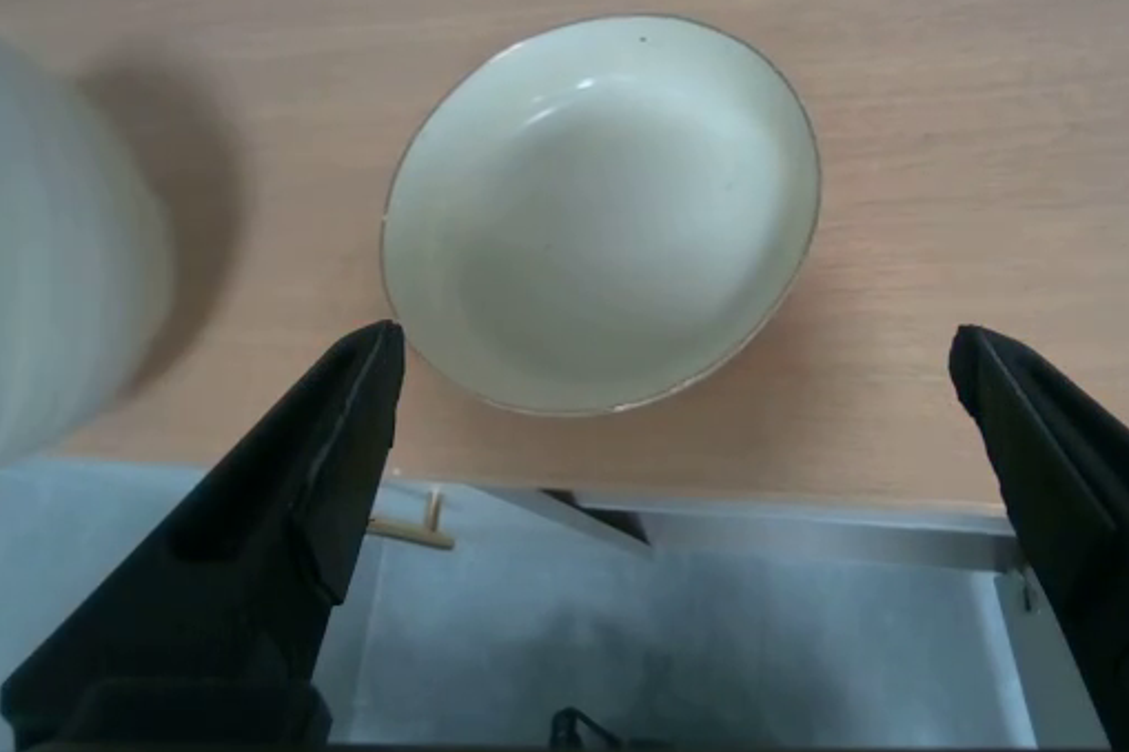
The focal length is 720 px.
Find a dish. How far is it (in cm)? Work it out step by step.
Pixel: (602, 216)
Endpoints: (384, 216), (817, 216)
Size in pixels = 817 − 384 = 433 px
Real size ≈ 14.2 cm
Depth = focal length × real size / size in pixels = 720 × 14.2 / 433 = 23.6 cm
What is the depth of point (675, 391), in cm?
20.7
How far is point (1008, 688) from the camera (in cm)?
85.1
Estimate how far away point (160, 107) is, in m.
0.332
